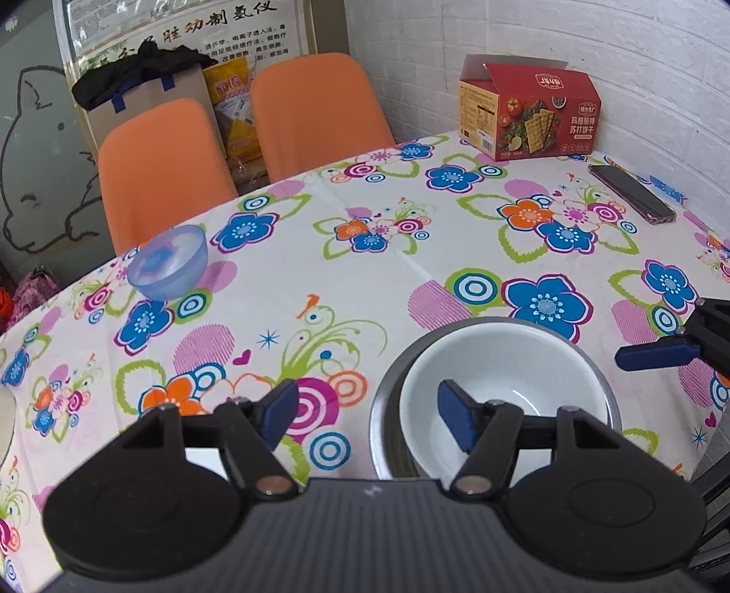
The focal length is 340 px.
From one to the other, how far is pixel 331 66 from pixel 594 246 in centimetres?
82.2

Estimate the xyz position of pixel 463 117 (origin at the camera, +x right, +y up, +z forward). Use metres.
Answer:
(0.143, 0.308, 0.489)

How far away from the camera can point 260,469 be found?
64 millimetres

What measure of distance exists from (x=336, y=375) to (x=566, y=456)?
18.9 centimetres

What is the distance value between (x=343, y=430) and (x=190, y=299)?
0.214 m

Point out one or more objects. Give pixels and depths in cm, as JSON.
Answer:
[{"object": "blue translucent bowl", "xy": [167, 262], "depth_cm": 33.0}, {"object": "red cracker box", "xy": [529, 114], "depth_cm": 40.4}, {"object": "dark phone", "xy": [631, 194], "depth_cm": 36.6}, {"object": "white bowl", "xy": [515, 373], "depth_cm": 18.4}, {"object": "steel bowl", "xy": [388, 410], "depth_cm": 16.1}]

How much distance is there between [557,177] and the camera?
16.42 inches

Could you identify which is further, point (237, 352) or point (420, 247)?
point (420, 247)

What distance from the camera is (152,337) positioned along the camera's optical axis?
27.7 centimetres

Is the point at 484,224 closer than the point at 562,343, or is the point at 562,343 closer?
the point at 562,343

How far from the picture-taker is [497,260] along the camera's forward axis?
1.005 feet

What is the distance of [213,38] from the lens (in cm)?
81.2

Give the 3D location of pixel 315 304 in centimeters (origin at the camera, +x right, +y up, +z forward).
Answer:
(-5.3, -0.1, 28.8)

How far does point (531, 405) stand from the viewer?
0.180m

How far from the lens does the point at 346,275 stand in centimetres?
30.9

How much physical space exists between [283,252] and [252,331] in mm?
104

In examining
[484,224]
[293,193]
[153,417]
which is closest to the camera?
[153,417]

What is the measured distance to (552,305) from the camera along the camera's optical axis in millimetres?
262
